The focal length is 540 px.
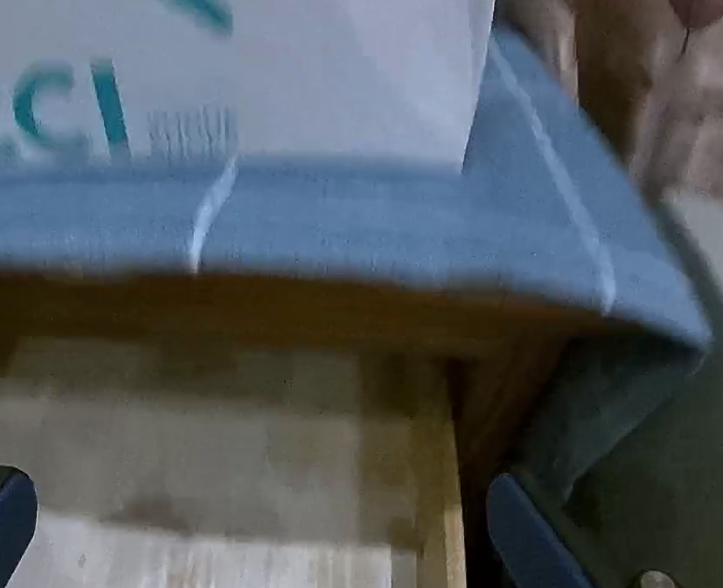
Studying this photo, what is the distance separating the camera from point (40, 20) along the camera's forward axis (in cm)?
13.0

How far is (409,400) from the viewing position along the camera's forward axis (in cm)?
36.3

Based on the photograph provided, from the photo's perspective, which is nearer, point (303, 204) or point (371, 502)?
point (303, 204)

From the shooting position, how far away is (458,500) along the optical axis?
0.861ft

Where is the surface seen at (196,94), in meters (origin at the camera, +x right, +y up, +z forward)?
(-0.051, 0.065, 0.160)

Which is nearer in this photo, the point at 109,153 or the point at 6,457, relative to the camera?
the point at 109,153

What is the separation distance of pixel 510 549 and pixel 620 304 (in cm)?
8.7

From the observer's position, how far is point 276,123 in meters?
0.171

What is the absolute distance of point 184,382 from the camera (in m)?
0.360

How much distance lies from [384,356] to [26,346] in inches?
10.86

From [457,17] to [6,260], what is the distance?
153 mm

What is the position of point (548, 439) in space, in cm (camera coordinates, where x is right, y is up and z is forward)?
(10.3, -7.6, 27.1)

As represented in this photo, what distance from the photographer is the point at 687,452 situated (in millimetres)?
233

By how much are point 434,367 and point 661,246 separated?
0.546 ft

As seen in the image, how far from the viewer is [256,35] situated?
14.6cm

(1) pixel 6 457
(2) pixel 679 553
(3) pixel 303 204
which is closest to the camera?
(3) pixel 303 204

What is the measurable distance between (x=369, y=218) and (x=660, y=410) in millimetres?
213

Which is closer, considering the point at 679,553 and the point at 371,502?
the point at 679,553

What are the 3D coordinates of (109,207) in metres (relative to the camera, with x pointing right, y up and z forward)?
(-0.075, 0.027, 0.149)

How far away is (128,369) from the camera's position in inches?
14.13

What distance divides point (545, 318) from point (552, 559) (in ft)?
0.359

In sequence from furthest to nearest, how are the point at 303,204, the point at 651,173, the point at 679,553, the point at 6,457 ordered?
the point at 651,173 → the point at 6,457 → the point at 679,553 → the point at 303,204

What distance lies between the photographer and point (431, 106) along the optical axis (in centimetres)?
17.0
